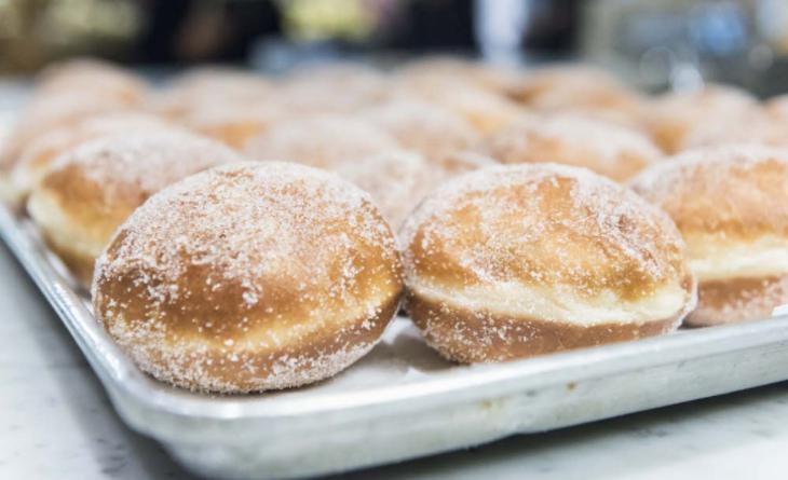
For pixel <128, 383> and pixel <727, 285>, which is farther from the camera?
pixel <727, 285>
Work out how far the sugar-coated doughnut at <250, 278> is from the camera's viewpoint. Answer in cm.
around 37.3 cm
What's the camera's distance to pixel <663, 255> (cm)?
around 40.5 cm
